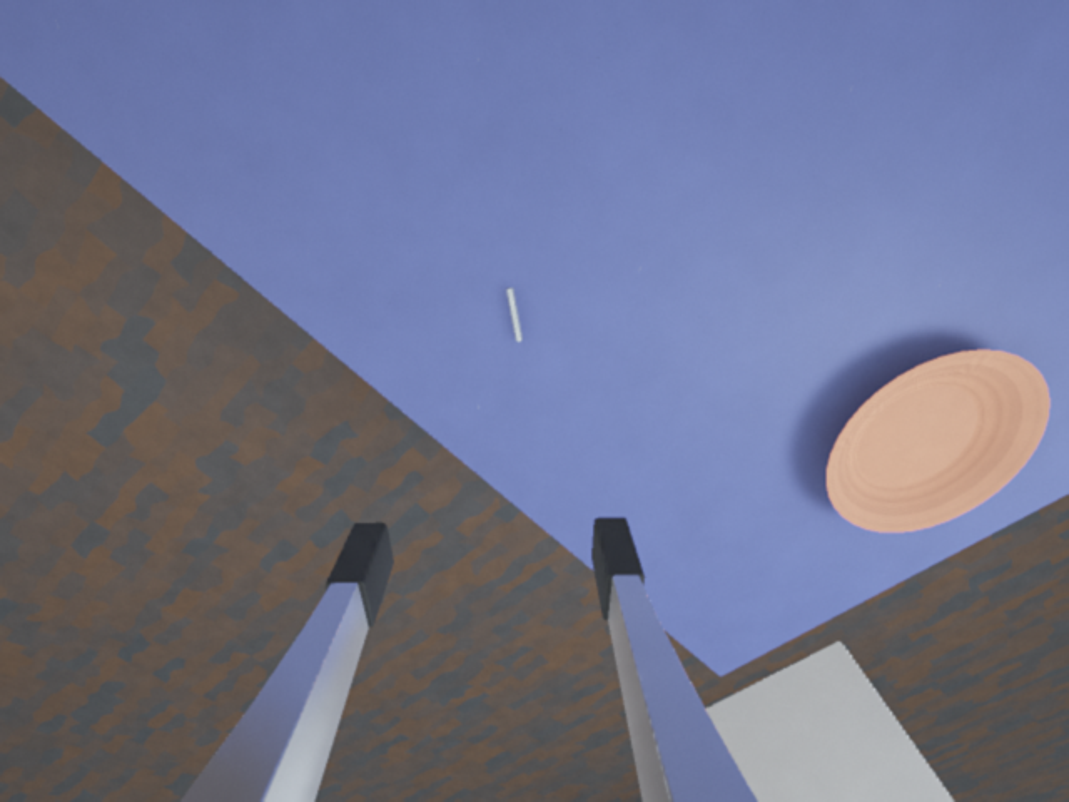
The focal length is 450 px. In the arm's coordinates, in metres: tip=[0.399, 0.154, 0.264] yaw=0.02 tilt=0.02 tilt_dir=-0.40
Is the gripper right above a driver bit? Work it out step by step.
Driver bit: pixel (515, 313)
Going straight down, the gripper lands at: (502, 317)
Gap right in the picture ~ 0.010 m
Gap up in the picture ~ 0.005 m
Picture right, in the arm's axes = (cos(yaw), sin(yaw)) = (cos(0.02), sin(0.02)) = (1.000, 0.020)
Picture up, in the arm's axes = (-sin(yaw), cos(yaw)) = (-0.020, 1.000)
Move = gap right * picture right + gap up * picture up = 0.010 * (1.000, 0.020) + 0.005 * (-0.020, 1.000) = (0.010, 0.005) m
Target = tip + move = (0.399, 0.154) + (0.010, 0.005) = (0.409, 0.159) m
Distance to move = sqrt(0.010**2 + 0.005**2) = 0.011 m
Lined up (within 0.02 m)? 0.011 < 0.02, so yes
